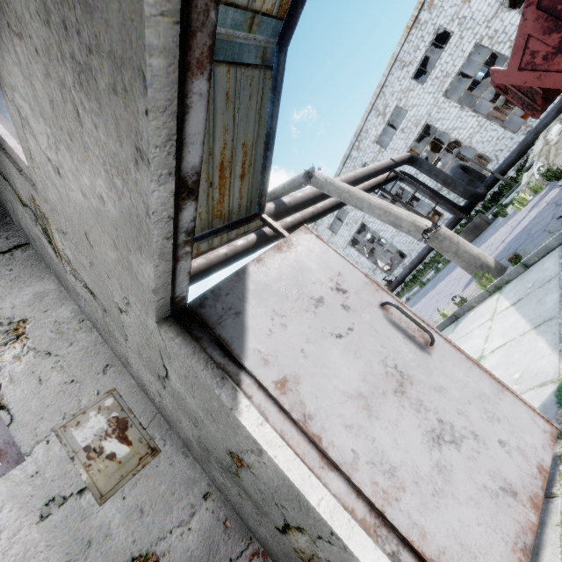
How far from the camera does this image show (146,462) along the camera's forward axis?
105 inches

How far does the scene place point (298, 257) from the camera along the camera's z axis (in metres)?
2.15

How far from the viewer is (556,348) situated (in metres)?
2.52

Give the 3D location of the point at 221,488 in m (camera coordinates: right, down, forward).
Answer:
(-0.54, 1.90, 2.57)

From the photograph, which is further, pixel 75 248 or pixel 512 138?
pixel 512 138

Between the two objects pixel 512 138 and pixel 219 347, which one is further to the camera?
pixel 512 138

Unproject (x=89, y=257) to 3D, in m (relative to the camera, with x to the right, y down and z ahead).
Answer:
(-1.41, -0.17, 2.06)

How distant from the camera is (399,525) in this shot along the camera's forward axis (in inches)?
52.7

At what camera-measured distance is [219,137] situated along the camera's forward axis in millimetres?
2271

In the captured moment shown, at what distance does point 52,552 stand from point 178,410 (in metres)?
1.38

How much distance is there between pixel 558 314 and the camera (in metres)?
2.87

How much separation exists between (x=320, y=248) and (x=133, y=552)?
2901mm

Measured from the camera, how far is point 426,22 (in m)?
17.7

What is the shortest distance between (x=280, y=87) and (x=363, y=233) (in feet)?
155

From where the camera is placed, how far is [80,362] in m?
3.07

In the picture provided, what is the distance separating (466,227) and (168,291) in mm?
13829

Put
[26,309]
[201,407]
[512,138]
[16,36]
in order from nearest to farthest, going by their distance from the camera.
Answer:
[16,36], [201,407], [26,309], [512,138]

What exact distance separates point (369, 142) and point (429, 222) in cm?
2029

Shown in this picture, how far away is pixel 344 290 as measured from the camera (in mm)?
2061

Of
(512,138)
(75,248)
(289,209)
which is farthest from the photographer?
(512,138)

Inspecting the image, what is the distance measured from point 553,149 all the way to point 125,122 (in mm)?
11294

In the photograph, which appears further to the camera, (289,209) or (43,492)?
(289,209)

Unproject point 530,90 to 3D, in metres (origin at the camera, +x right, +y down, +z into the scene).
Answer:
(6.88, -5.26, 7.74)
